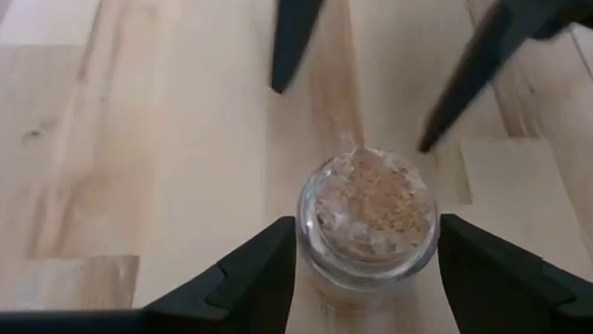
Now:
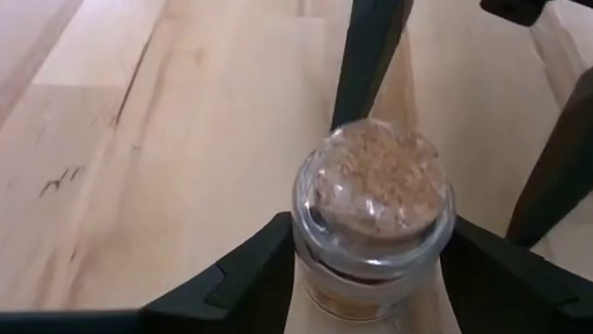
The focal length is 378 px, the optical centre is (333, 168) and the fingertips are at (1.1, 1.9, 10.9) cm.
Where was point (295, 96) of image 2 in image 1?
[246, 45]
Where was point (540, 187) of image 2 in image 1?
[441, 100]
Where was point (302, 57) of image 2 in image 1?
[250, 8]
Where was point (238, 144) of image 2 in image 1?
[196, 91]
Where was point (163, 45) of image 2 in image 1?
[117, 4]
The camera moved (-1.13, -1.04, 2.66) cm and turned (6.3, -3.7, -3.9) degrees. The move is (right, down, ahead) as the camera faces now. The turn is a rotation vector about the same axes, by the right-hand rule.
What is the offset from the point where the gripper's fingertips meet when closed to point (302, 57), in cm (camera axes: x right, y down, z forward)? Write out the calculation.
In image 1: (250, 8)
Lens distortion: small, but the parallax is too slight for a reliable depth
Depth ≈ 18.8 cm
Right of the camera = (x − centre x) × depth / focal length = (302 − 333) × 18.8 / 378 = -1.5 cm
Down from the camera = (y − centre y) × depth / focal length = (57 − 168) × 18.8 / 378 = -5.5 cm
From the fingertips = (right, down, depth) − fingertips = (-1.5, -5.5, 18.8) − (1.1, 1.9, 10.9) = (-2.6, -7.4, 7.9) cm
Between the fingers? no
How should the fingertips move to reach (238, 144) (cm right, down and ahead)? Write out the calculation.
In image 1: (196, 91)
Lens distortion: small
With the camera's turn undone = (196, 91) rotated by (-6.3, 3.7, 3.9) degrees = (229, 127)
Shift in y = 127 − 144 = -17 px
Pixels from centre = 127 − 168 = -41 px
Depth = (focal length × move down − pixels from centre × move ahead) / shift = (378 × (-1.04) − (-41) × 2.66) / (-17) = (-393.12 − (-109.06)) / (-17) = -284.06 / (-17) = 16.7 cm
Right of the camera = (x − centre x) × depth / focal length = (238 − 333) × 16.7 / 378 = -4.2 cm
Down from the camera = (y − centre y) × depth / focal length = (144 − 168) × 16.7 / 378 = -1.1 cm
From the fingertips = (right, down, depth) − fingertips = (-4.2, -1.1, 16.7) − (1.1, 1.9, 10.9) = (-5.3, -3.0, 5.8) cm
Between the fingers? no
